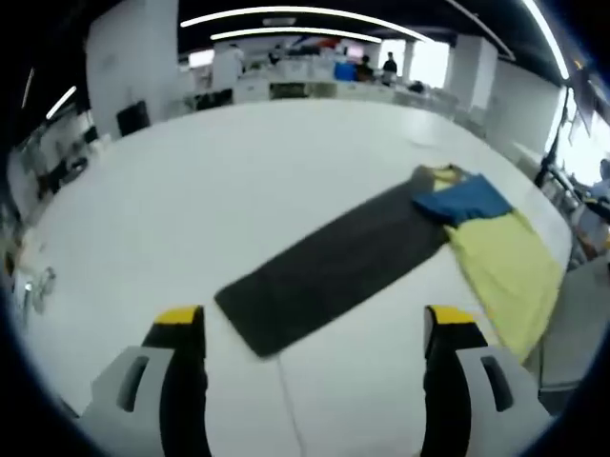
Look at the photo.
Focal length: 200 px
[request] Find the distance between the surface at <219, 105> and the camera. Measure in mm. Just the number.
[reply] 2667
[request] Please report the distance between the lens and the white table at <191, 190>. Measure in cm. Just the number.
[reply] 31.5
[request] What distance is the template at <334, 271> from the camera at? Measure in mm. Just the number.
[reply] 218
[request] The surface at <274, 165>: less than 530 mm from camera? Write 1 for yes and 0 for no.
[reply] 1
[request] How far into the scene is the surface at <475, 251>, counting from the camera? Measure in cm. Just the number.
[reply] 23.5
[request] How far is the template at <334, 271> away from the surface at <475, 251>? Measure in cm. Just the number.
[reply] 22.6
